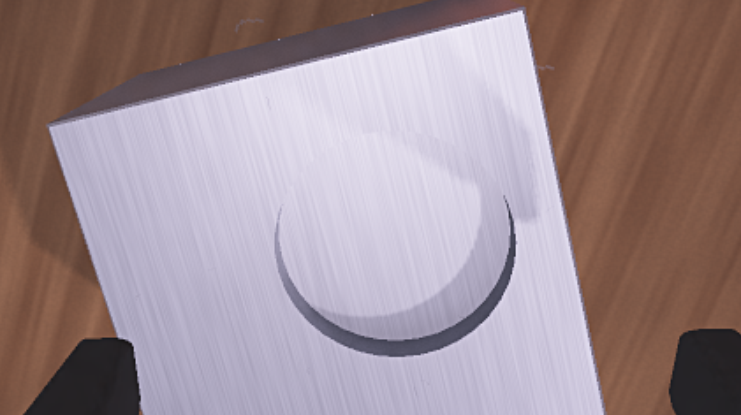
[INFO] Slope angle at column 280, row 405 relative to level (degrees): 0
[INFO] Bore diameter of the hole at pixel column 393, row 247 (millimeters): 39
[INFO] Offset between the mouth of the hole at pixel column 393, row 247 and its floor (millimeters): 6
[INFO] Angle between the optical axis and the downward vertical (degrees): 18
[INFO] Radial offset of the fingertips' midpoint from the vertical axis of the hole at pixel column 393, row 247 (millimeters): 7
